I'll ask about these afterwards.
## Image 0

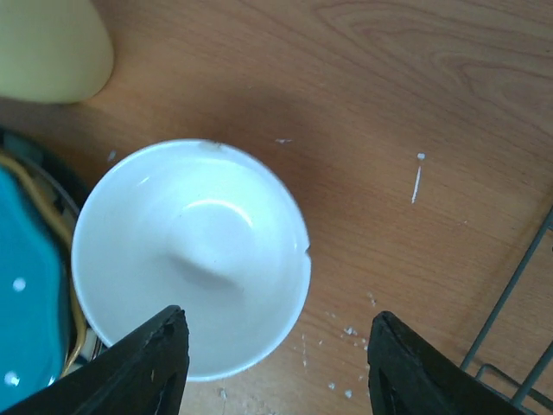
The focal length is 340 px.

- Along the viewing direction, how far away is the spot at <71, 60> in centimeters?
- approximately 17.3 centimetres
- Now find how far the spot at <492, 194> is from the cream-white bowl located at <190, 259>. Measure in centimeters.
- approximately 20.3 centimetres
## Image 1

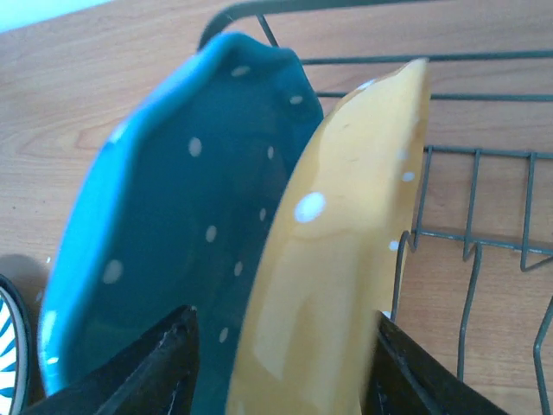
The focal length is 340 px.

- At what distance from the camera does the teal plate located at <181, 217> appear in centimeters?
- approximately 11.5 centimetres
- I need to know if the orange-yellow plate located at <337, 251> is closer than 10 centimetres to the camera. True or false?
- true
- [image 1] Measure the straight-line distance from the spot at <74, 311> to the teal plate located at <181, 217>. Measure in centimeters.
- approximately 4.8 centimetres
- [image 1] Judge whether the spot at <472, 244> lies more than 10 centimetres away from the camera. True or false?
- true
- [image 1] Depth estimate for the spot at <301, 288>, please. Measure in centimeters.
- approximately 7.7 centimetres
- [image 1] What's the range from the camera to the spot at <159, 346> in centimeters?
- approximately 6.8 centimetres
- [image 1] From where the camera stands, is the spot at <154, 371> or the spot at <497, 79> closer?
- the spot at <154, 371>
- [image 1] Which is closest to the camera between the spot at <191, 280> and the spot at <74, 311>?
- the spot at <74, 311>
